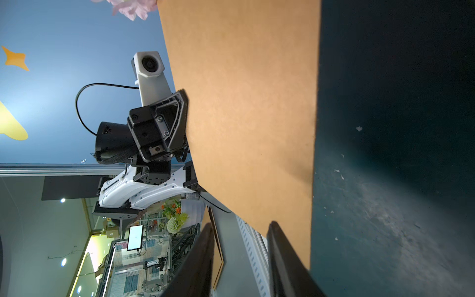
**Question:** How much approach distance remains between the fingertips and the brown sheet at [243, 46]? Answer in a sentence.
**Answer:** The gripper's remaining advance to be level with the brown sheet at [243, 46] is 2.2 inches.

**Question:** To line the hand up with the brown sheet at [243, 46], how far left or right, and how far up or down? Answer in a sentence.
**Answer:** The planar move that aligns the end effector with the brown sheet at [243, 46] is 0.1 inches right and 3.5 inches up.

